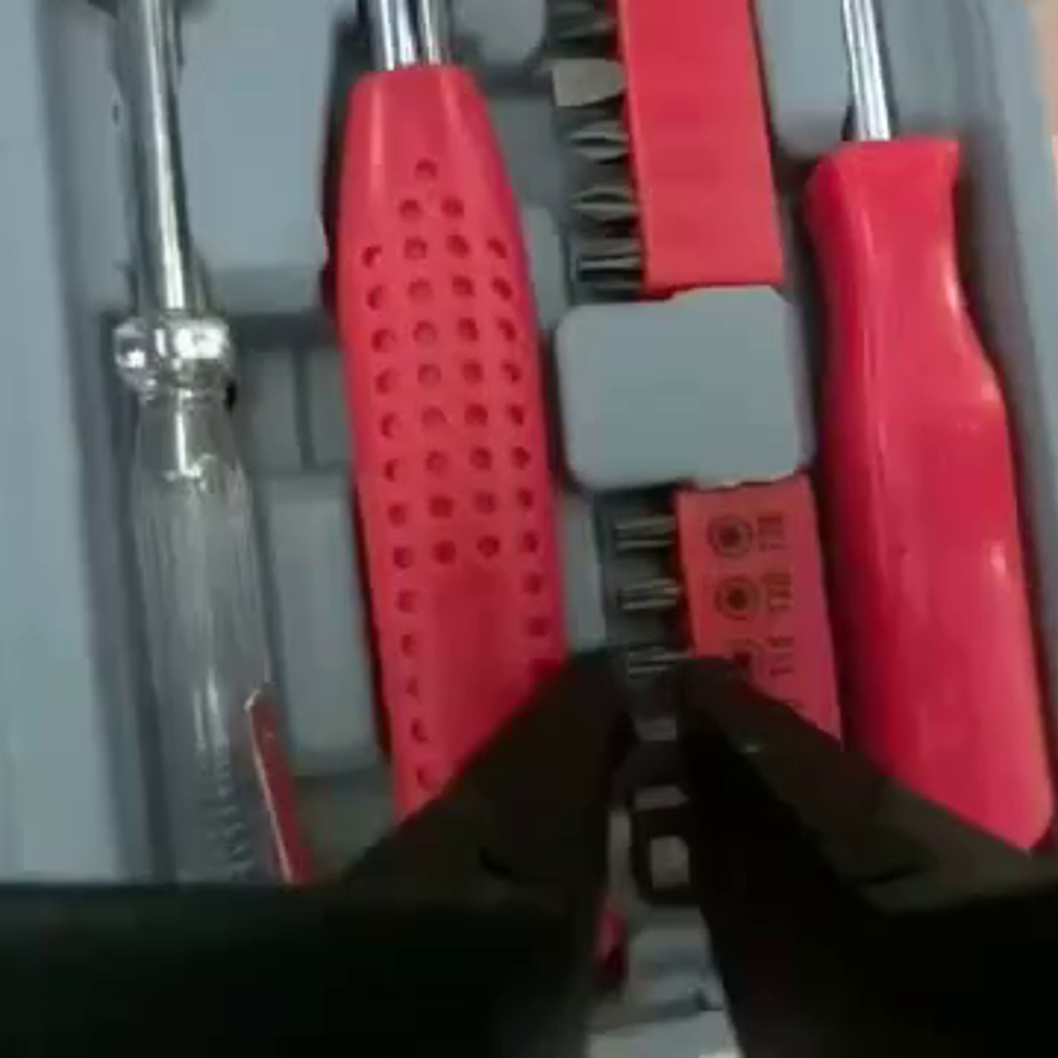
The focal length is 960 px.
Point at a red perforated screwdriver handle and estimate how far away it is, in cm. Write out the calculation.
Location: (436, 324)
Opposite edges: (355, 444), (545, 424)
Size in the image = √((545 − 355)² + (444 − 424)²) = 191 px
Physical size ≈ 2.0 cm
Depth = focal length × physical size / size in the image = 960 × 2.0 / 191 = 10.1 cm
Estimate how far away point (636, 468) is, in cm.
10.4
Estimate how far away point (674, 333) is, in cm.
10.5
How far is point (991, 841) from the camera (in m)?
0.064
